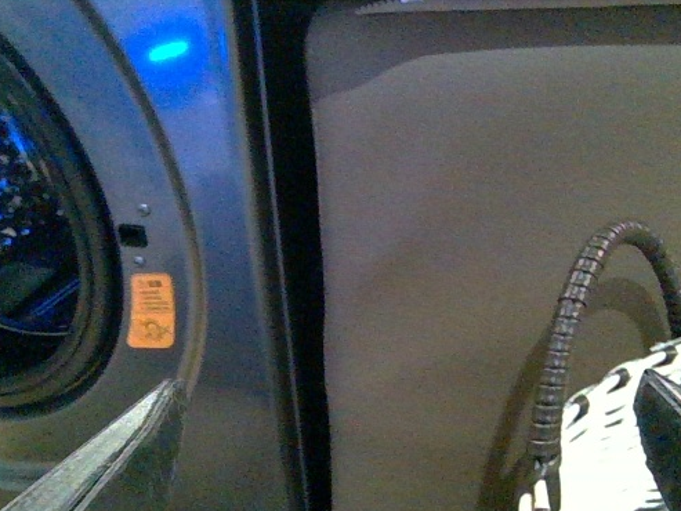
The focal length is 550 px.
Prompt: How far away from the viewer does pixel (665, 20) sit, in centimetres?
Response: 25.2 centimetres

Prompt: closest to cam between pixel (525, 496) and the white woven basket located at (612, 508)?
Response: pixel (525, 496)

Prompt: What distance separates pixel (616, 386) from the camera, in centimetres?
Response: 26.0 centimetres

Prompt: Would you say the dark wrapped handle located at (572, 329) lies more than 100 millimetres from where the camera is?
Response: yes

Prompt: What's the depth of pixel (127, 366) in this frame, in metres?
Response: 0.415 metres

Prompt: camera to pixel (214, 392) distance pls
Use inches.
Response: 15.6 inches

